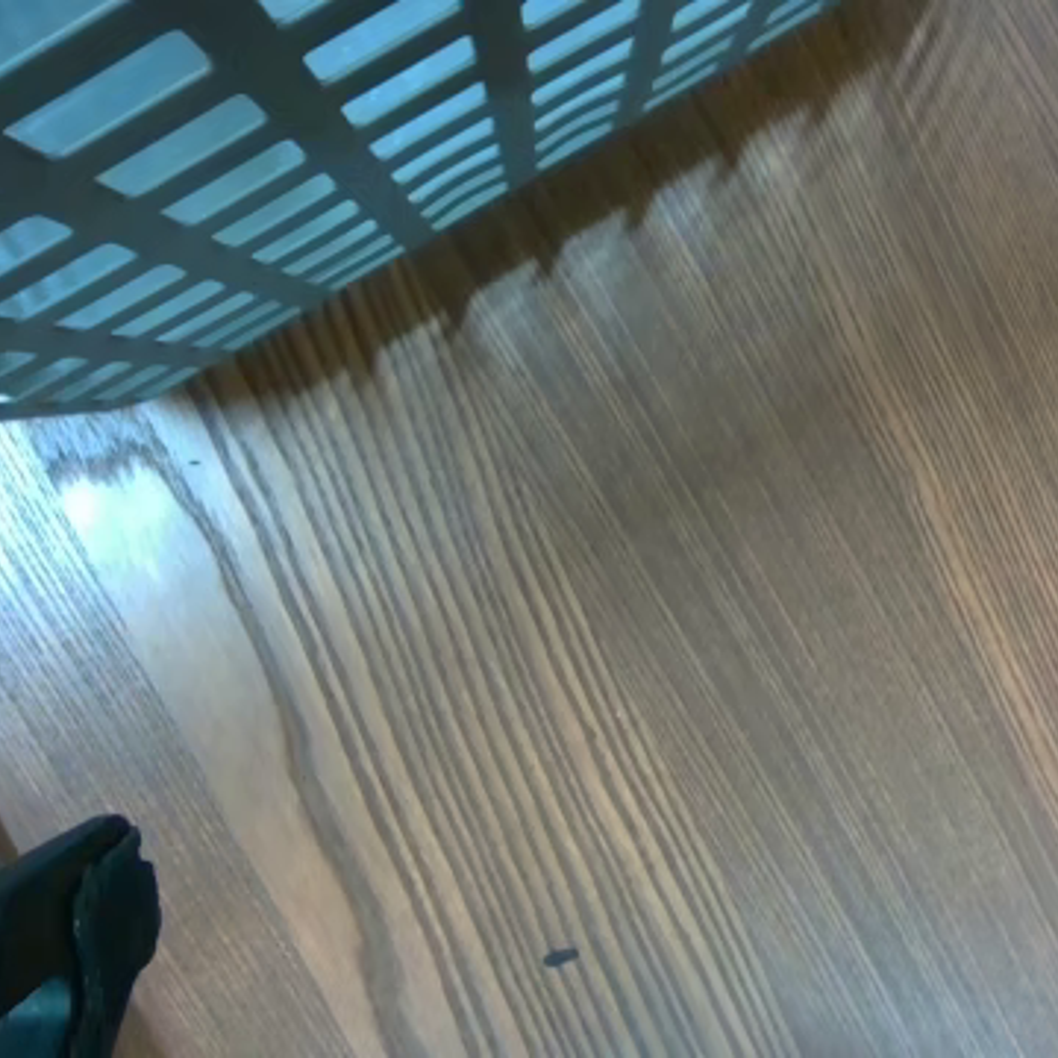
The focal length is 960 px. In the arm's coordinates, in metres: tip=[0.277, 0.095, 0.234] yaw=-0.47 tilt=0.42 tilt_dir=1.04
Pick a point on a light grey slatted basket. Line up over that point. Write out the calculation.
Light grey slatted basket: pixel (36, 192)
Spot straight below the gripper: (609, 604)
Offset right in the image ~ -0.085 m
Offset up in the image ~ 0.081 m
Image right, in the arm's axes = (cos(yaw), sin(yaw)) = (cos(-0.47), sin(-0.47)) = (0.892, -0.453)
Image up, in the arm's axes = (-sin(yaw), cos(yaw)) = (0.453, 0.892)
Move = offset right * image right + offset up * image up = -0.085 * (0.892, -0.453) + 0.081 * (0.453, 0.892) = (-0.039, 0.111) m
Goal = tip + move = (0.277, 0.095) + (-0.039, 0.111) = (0.238, 0.206) m
Length of the move = sqrt((-0.039)**2 + 0.111**2) = 0.118 m
Lined up to begin with (within 0.02 m)? 0.118 >= 0.02, so no
